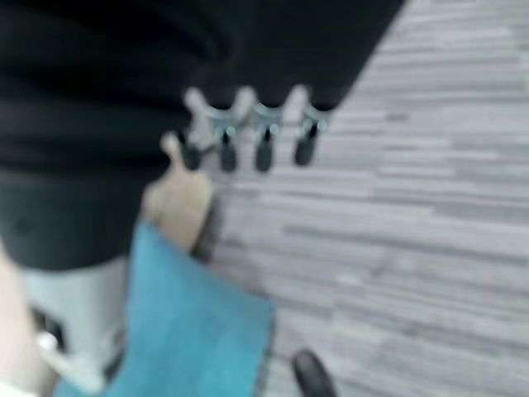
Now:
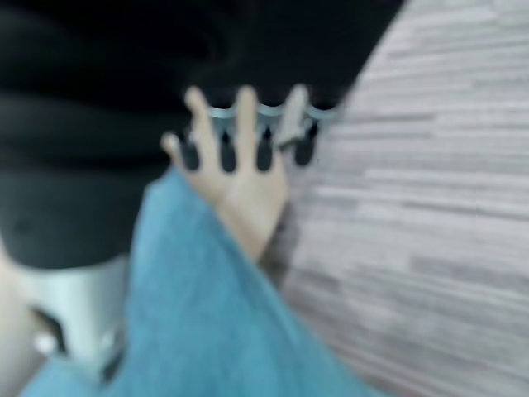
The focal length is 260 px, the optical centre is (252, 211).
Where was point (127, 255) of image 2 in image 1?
on the gripper
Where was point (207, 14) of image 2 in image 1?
on the gripper
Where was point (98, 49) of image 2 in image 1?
on the gripper
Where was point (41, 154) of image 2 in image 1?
on the gripper
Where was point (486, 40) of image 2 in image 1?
hidden
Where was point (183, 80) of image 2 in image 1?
on the gripper
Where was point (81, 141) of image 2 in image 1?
on the gripper
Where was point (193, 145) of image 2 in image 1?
on the gripper
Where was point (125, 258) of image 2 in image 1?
on the gripper
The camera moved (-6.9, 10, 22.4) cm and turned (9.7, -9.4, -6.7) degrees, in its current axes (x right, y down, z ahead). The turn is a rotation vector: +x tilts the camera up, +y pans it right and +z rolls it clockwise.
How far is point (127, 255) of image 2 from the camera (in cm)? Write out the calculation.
Match in image 1: it moves with the camera, so can't triangulate
Depth by eye ≈ 13.5 cm
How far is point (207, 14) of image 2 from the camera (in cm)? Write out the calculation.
Match in image 1: it moves with the camera, so can't triangulate
Depth by eye ≈ 6.3 cm
